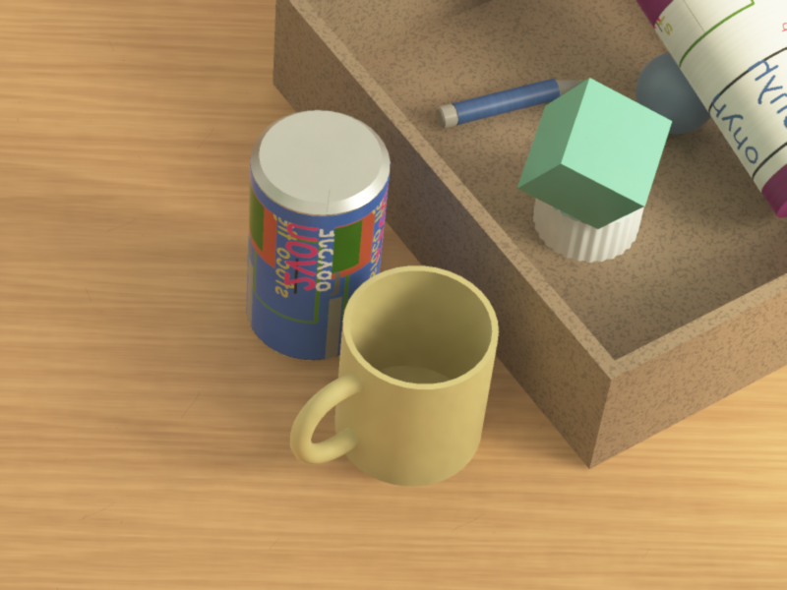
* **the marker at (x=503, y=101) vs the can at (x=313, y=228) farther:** marker
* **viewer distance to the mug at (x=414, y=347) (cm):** 111.7
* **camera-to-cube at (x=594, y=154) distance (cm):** 110.7
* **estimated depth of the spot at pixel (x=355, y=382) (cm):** 103.9
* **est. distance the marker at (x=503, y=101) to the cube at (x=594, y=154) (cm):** 13.8
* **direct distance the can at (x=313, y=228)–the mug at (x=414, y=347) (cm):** 10.4
